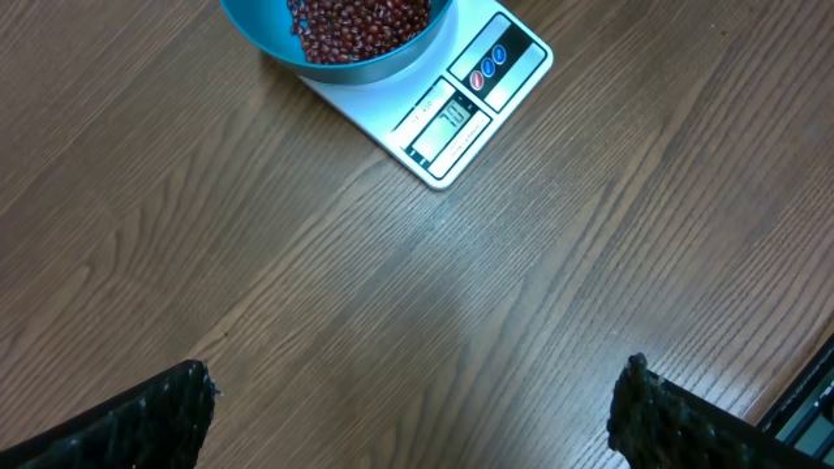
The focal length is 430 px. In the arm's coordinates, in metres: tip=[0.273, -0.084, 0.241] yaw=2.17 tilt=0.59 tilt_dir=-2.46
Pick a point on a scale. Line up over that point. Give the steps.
Scale: pixel (433, 111)
Spot straight below the gripper: (434, 318)
Error right in the picture ≈ -0.001 m
Error up in the picture ≈ 0.165 m
Picture right, in the arm's axes = (cos(yaw), sin(yaw)) = (cos(2.17), sin(2.17)) = (-0.564, 0.826)
Picture up, in the arm's axes = (-sin(yaw), cos(yaw)) = (-0.826, -0.564)
Move = error right · picture right + error up · picture up = -0.001 · (-0.564, 0.826) + 0.165 · (-0.826, -0.564) = (-0.136, -0.094) m
Target = tip + move = (0.273, -0.084) + (-0.136, -0.094) = (0.137, -0.178) m
Length of the move = √((-0.136)² + (-0.094)²) = 0.165 m
Lined up before the move (within 0.02 m)? 0.165 ≥ 0.02, so no
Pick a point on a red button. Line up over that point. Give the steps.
Red button: pixel (476, 78)
Spot straight below the gripper: (434, 318)
Error right in the picture ≈ 0.034 m
Error up in the picture ≈ 0.193 m
Picture right, in the arm's axes = (cos(yaw), sin(yaw)) = (cos(2.17), sin(2.17)) = (-0.564, 0.826)
Picture up, in the arm's axes = (-sin(yaw), cos(yaw)) = (-0.826, -0.564)
Move = error right · picture right + error up · picture up = 0.034 · (-0.564, 0.826) + 0.193 · (-0.826, -0.564) = (-0.179, -0.081) m
Target = tip + move = (0.273, -0.084) + (-0.179, -0.081) = (0.094, -0.165) m
Length of the move = √((-0.179)² + (-0.081)²) = 0.196 m
Lined up before the move (within 0.02 m)? 0.196 ≥ 0.02, so no
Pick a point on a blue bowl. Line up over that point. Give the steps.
Blue bowl: pixel (262, 18)
Spot straight below the gripper: (434, 318)
Error right in the picture ≈ -0.124 m
Error up in the picture ≈ 0.218 m
Picture right, in the arm's axes = (cos(yaw), sin(yaw)) = (cos(2.17), sin(2.17)) = (-0.564, 0.826)
Picture up, in the arm's axes = (-sin(yaw), cos(yaw)) = (-0.826, -0.564)
Move = error right · picture right + error up · picture up = -0.124 · (-0.564, 0.826) + 0.218 · (-0.826, -0.564) = (-0.110, -0.225) m
Target = tip + move = (0.273, -0.084) + (-0.110, -0.225) = (0.163, -0.309) m
Length of the move = √((-0.110)² + (-0.225)²) = 0.250 m
Lined up before the move (within 0.02 m)? 0.250 ≥ 0.02, so no
